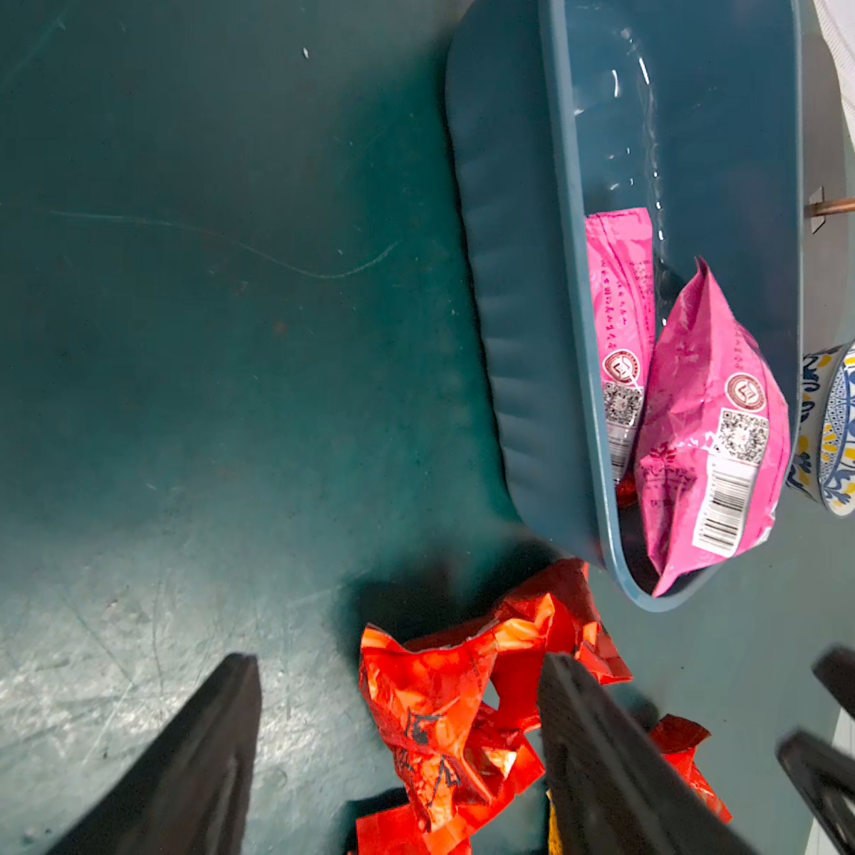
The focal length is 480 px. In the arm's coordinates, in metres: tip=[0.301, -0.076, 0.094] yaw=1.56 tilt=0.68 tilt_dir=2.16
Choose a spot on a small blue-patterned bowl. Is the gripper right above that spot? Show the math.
Small blue-patterned bowl: pixel (838, 458)
Where the gripper would land: (268, 553)
Gap right in the image ≈ 0.429 m
Gap up in the image ≈ -0.009 m, ignoring height (the point only appears above the landing spot because of the viewpoint)
Image right, in the arm's axes = (cos(yaw), sin(yaw)) = (cos(1.56), sin(1.56)) = (0.011, 1.000)
Image up, in the arm's axes = (-sin(yaw), cos(yaw)) = (-1.000, 0.011)
Move = gap right × image right + gap up × image up = 0.429 × (0.011, 1.000) + (-0.009) × (-1.000, 0.011) = (0.014, 0.429) m
Goal = tip + move = (0.301, -0.076) + (0.014, 0.429) = (0.315, 0.353) m
Distance to move = √(0.014² + 0.429²) = 0.429 m
Lined up (within 0.02 m)? 0.429 ≥ 0.02, so no
